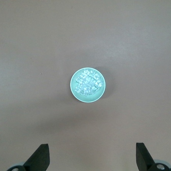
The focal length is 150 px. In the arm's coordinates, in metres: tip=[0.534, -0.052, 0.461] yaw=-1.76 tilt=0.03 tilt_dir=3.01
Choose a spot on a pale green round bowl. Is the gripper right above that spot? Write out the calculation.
Pale green round bowl: pixel (73, 89)
Spot straight below the gripper: (98, 91)
Gap right in the picture: about -0.099 m
Gap up in the picture: about 0.011 m
Picture right, in the arm's axes = (cos(yaw), sin(yaw)) = (cos(-1.76), sin(-1.76)) = (-0.188, -0.982)
Picture up, in the arm's axes = (-sin(yaw), cos(yaw)) = (0.982, -0.188)
Move = gap right * picture right + gap up * picture up = -0.099 * (-0.188, -0.982) + 0.011 * (0.982, -0.188) = (0.029, 0.095) m
Goal = tip + move = (0.534, -0.052) + (0.029, 0.095) = (0.563, 0.043) m
Distance to move = sqrt(0.029^2 + 0.095^2) = 0.099 m
Lined up (within 0.02 m)? 0.099 >= 0.02, so no
